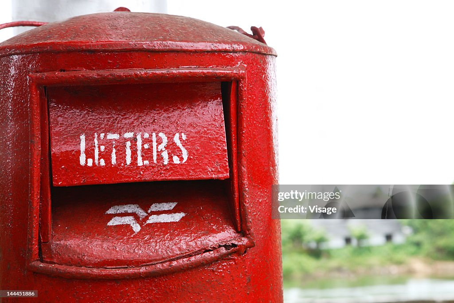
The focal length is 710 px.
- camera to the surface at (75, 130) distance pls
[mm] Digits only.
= 909
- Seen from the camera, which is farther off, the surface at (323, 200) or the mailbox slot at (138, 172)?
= surface at (323, 200)
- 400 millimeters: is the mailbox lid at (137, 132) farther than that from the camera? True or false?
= true
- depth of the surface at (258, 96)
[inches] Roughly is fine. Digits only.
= 38
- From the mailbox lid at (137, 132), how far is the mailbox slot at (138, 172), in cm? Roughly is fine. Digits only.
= 5
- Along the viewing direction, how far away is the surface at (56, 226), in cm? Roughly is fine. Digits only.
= 94
